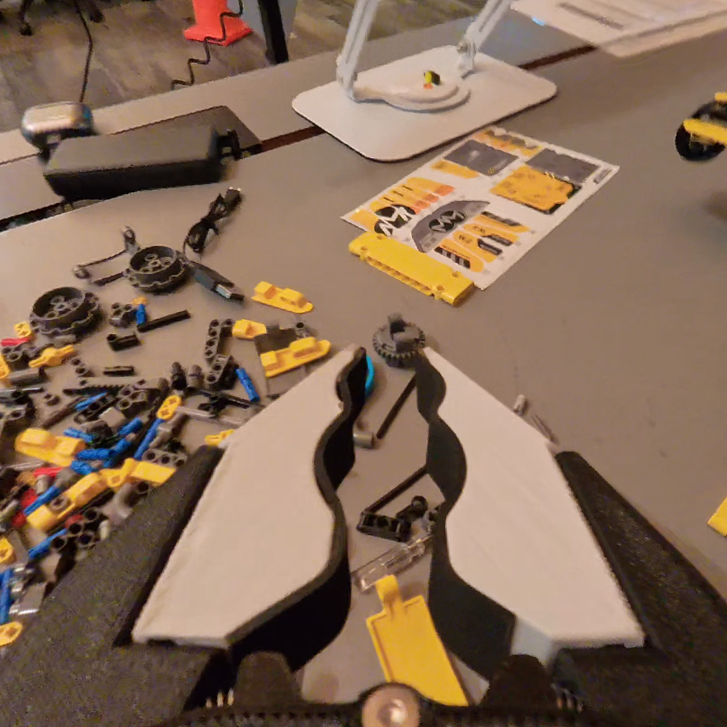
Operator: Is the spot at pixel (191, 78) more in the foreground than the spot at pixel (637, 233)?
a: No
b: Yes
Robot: a
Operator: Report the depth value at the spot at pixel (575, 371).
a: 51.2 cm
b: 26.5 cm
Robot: b
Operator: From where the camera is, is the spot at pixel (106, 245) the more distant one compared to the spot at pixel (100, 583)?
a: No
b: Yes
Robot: b
